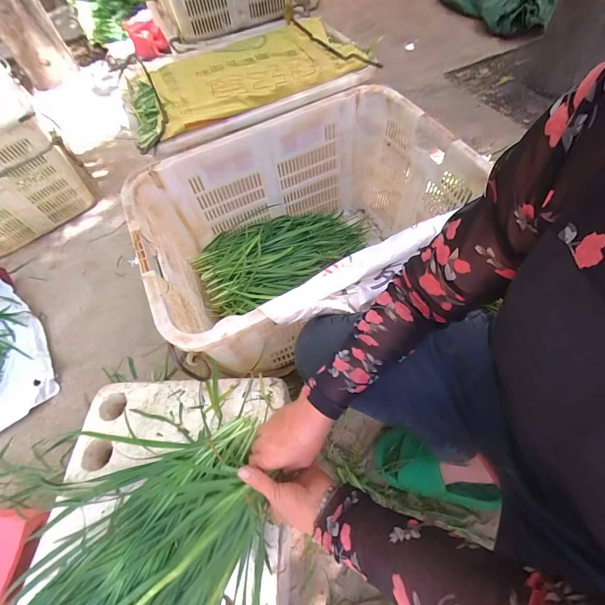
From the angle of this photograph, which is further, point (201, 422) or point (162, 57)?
point (162, 57)

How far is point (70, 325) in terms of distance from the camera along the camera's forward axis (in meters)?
0.913

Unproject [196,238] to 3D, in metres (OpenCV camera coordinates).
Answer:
(-0.291, -0.176, 0.855)

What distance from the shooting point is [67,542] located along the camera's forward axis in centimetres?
46.0

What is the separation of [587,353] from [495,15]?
216.6 centimetres

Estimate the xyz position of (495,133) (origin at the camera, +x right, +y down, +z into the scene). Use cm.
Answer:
(75.8, -66.4, 122.8)

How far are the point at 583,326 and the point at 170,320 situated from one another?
19.29 inches

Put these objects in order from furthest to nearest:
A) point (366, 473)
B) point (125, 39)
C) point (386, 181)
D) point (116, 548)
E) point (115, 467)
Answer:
point (125, 39)
point (386, 181)
point (366, 473)
point (115, 467)
point (116, 548)

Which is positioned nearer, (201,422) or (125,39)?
(201,422)

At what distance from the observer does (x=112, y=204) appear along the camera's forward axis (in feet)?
3.723

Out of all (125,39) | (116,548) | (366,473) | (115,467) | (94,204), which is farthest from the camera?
(125,39)

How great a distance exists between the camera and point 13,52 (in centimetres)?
138.5

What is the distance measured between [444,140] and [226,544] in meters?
0.817

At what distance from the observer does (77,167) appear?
1.038 meters

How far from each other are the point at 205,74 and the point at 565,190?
84.9cm

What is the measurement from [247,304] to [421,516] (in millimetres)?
592

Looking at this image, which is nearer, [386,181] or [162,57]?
[386,181]

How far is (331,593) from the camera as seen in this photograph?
0.589 m

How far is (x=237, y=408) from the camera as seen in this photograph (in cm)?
55.8

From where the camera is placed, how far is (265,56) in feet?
2.629

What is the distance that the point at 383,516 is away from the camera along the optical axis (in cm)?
32.5

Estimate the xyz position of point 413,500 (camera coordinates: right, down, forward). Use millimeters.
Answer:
(231, 412, 650)

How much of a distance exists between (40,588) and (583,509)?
0.648 m
